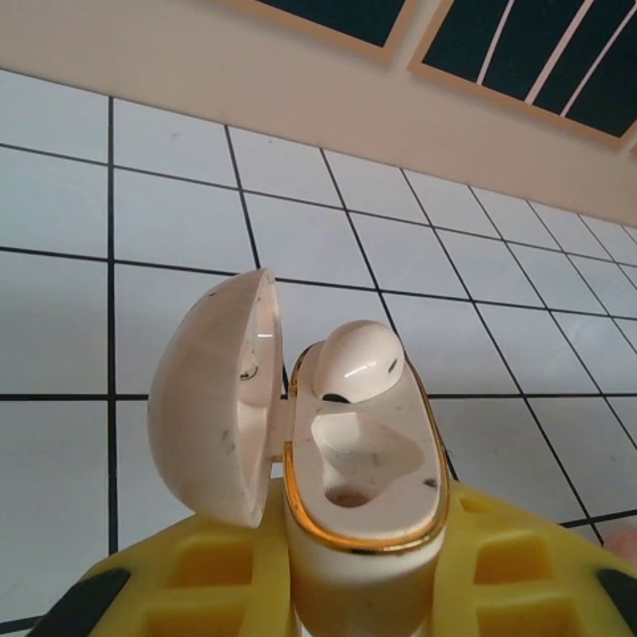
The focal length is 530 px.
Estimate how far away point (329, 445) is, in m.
0.08
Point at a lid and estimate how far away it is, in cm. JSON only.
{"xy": [215, 392], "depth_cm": 6.1}
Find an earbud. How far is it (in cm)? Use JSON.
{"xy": [362, 357], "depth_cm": 8.6}
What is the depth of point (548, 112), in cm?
58.4
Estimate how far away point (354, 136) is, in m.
0.54
